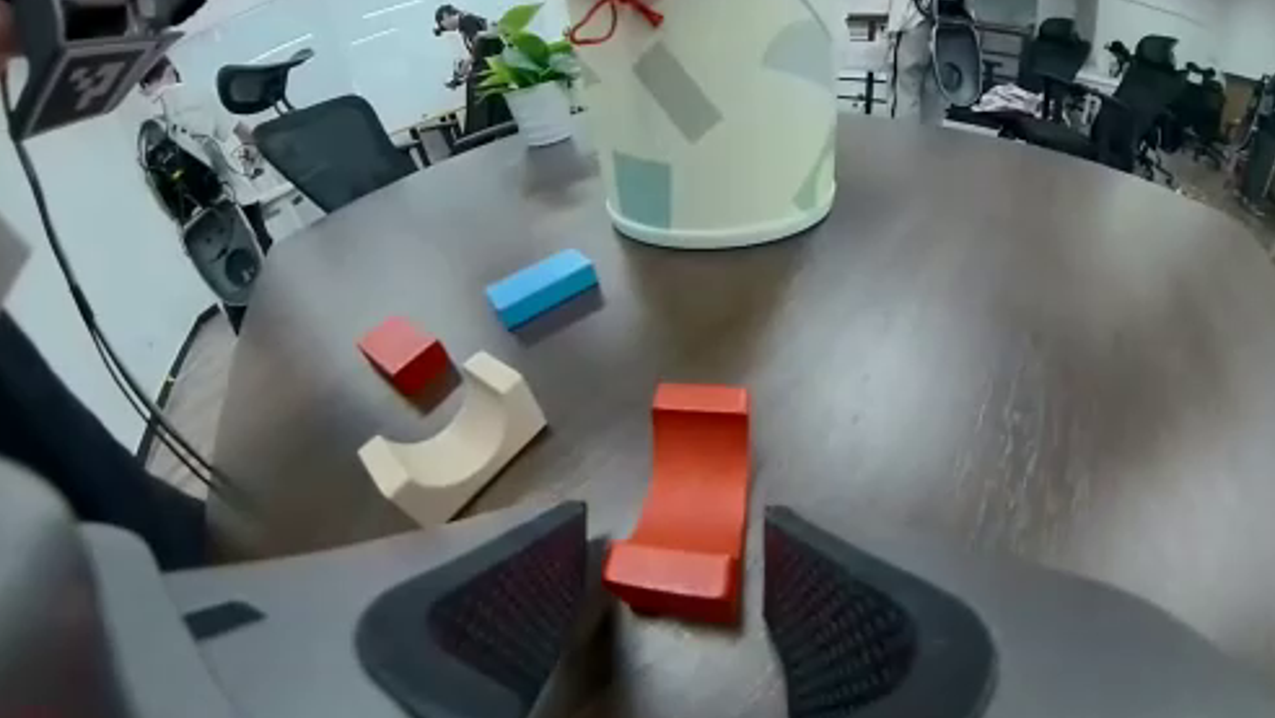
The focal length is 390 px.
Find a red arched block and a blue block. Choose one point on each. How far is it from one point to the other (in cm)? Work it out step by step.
Red arched block: pixel (680, 561), depth ≈ 10.1 cm
Blue block: pixel (566, 273), depth ≈ 21.5 cm
Gap in the image plane ≈ 11.5 cm
Depth gap = 21.5 − 10.1 = 11.4 cm
Straight-line distance = √(gap in the image plane² + depth gap²) = √(11.5² + 11.4²) = 16.2 cm
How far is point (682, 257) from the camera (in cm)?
24.1
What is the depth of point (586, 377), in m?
0.170
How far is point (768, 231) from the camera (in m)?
0.236
